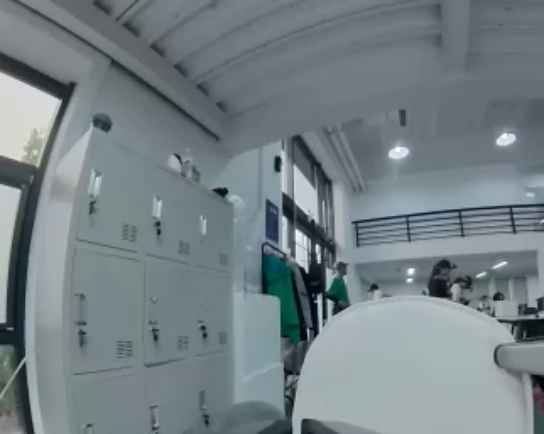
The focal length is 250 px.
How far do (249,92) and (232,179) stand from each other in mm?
813

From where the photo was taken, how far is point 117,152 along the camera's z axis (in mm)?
1031

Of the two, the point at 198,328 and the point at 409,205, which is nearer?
the point at 198,328

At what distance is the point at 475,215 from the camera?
206.28 inches

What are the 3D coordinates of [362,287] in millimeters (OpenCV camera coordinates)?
(2290, 1717, 6015)

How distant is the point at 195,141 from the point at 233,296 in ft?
4.60

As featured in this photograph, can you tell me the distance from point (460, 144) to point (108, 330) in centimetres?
715.3

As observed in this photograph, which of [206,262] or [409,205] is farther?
[409,205]

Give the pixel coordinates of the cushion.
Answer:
(433, 375)

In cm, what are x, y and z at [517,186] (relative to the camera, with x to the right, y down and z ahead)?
(600.9, -121.8, 499.6)

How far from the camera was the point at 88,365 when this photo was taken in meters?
0.69

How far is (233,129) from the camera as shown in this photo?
8.096ft

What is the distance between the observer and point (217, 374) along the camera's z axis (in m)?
1.19

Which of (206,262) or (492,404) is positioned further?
(206,262)

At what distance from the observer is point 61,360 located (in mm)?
628

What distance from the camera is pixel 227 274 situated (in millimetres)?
1479

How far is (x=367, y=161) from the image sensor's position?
651.0 centimetres

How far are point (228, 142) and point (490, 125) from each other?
5.78m
